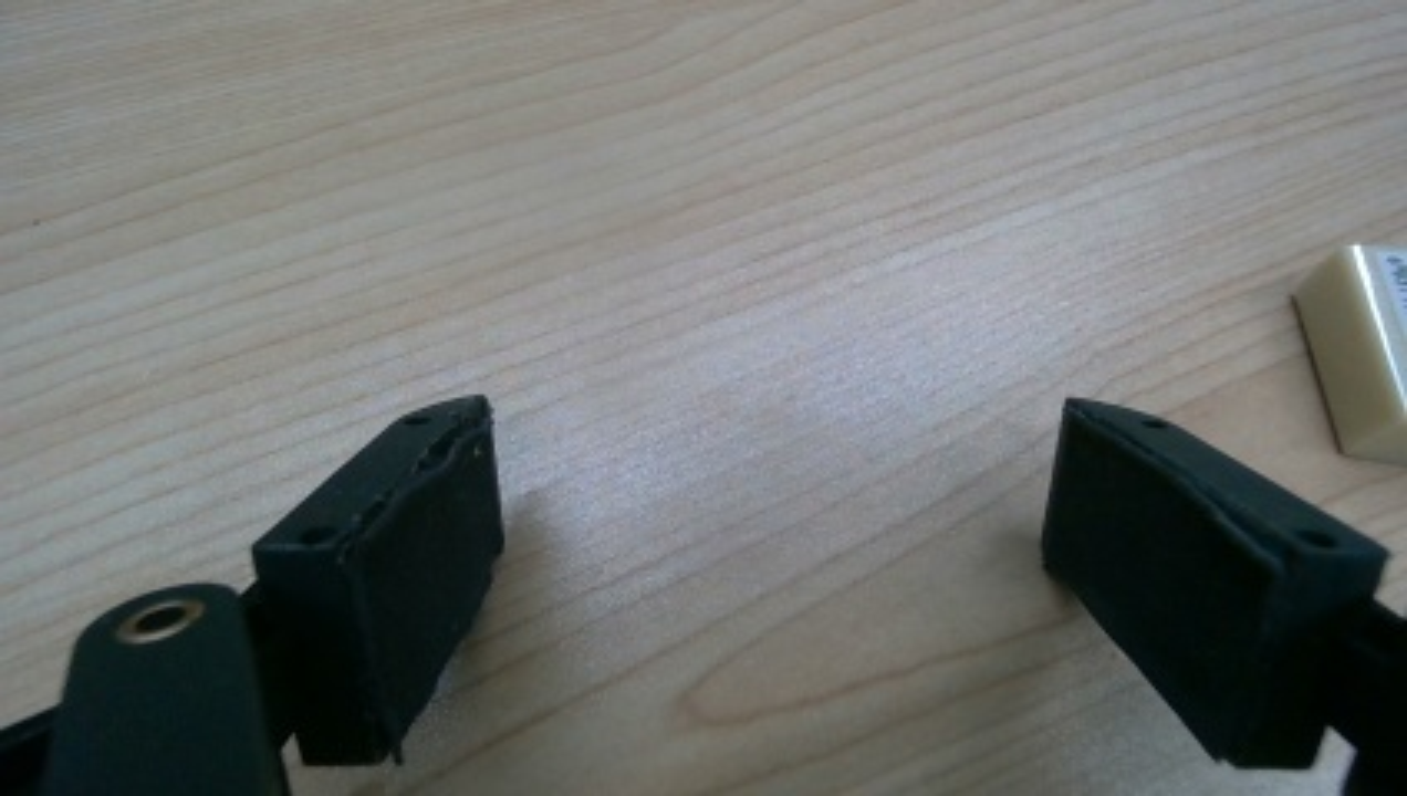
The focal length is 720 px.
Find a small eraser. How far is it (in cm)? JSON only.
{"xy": [1352, 296], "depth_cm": 11.0}
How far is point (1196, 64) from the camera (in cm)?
15.3
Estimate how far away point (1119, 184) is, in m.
0.136
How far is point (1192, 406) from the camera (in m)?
0.113
